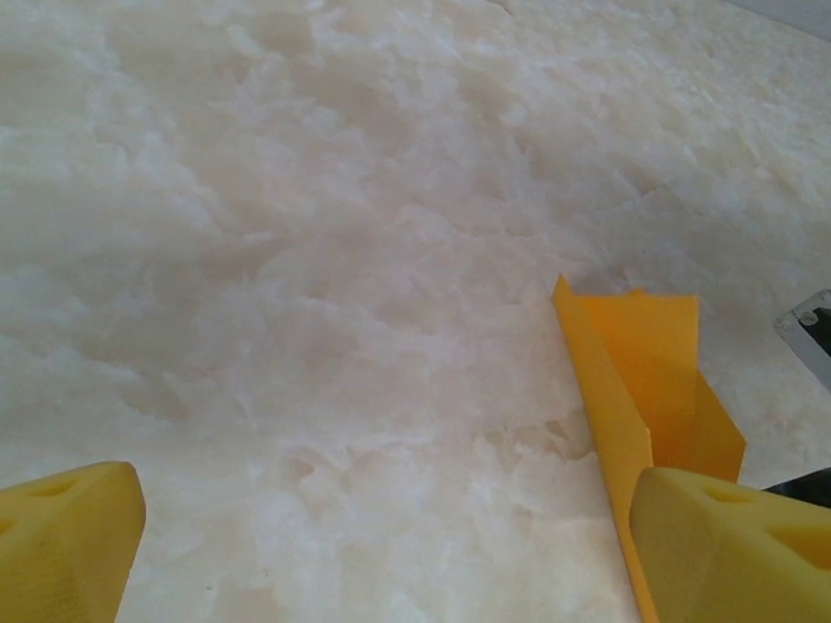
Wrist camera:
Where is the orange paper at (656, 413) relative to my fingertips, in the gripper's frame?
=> 5.6 in right; 4.4 in down; 6.4 in forward
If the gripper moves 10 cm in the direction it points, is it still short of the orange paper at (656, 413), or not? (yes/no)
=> yes
